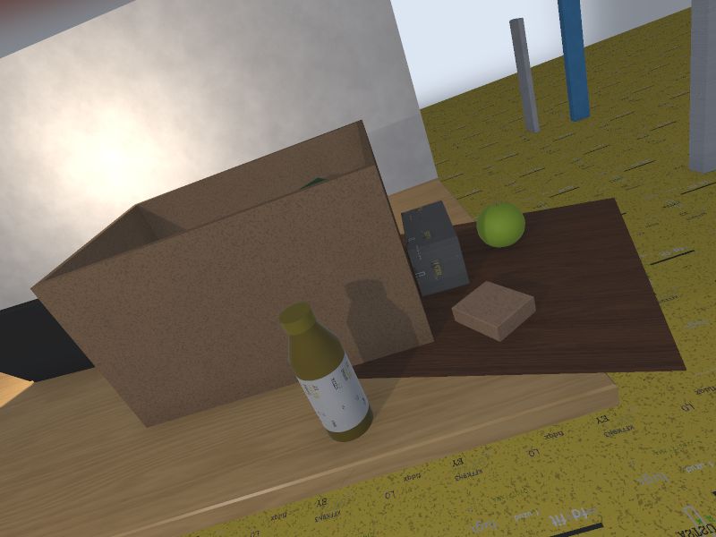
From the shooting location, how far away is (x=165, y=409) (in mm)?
537

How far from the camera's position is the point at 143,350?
49.3 cm

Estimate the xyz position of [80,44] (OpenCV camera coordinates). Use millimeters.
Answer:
(-550, -444, 856)

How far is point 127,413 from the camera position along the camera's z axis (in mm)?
596

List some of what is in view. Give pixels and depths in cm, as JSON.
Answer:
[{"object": "box", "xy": [433, 249], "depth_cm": 55.3}, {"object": "bottle", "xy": [326, 374], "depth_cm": 38.6}]

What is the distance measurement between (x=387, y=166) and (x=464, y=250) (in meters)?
0.423

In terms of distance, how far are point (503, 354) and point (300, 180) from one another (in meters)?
0.392

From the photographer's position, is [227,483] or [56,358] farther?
[56,358]

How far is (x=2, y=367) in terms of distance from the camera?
2.337 ft

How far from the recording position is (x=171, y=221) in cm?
68.6

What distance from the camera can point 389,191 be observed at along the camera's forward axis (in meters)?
1.040

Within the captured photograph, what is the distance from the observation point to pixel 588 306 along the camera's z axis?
467 millimetres

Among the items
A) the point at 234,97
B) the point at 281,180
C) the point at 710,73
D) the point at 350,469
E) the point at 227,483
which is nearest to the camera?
the point at 350,469

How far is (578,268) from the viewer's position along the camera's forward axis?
52.6cm

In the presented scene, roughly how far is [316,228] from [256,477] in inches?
9.96

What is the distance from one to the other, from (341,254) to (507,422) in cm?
22.3

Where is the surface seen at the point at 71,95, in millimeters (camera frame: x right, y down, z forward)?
(-595, -359, 896)

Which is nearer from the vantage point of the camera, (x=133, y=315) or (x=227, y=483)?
(x=227, y=483)
